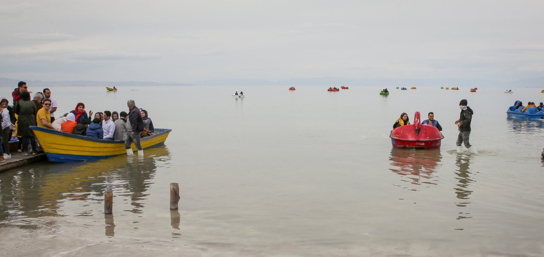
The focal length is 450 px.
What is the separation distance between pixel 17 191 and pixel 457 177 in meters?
12.3

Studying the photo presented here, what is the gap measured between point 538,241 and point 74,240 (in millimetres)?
8313

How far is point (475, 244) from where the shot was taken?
7922 millimetres

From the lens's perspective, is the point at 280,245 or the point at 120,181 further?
the point at 120,181

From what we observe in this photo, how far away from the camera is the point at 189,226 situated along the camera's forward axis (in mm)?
8969

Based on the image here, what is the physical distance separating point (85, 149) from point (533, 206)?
13881 mm

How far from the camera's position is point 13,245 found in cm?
770

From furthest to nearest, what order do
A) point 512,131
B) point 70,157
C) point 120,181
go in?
point 512,131 → point 70,157 → point 120,181

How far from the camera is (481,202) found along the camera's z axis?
10680 mm

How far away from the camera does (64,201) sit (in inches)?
424

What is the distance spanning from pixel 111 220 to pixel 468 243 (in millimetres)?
6899

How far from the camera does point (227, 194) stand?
11656 mm

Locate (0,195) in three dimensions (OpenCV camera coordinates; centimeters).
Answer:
(-676, 166, 1118)

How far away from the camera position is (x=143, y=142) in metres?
18.7

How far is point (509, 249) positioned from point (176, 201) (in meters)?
6.60

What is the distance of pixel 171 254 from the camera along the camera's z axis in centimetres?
746

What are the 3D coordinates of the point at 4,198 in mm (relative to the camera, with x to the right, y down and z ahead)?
(-6472, 1691, 10867)

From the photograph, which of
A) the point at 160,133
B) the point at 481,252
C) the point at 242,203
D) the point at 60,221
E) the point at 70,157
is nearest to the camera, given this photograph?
the point at 481,252

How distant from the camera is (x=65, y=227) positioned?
8.79m

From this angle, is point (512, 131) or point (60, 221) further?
point (512, 131)

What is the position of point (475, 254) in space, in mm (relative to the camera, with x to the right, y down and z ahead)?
(3399, 2102, 7492)

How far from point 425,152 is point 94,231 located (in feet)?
44.8
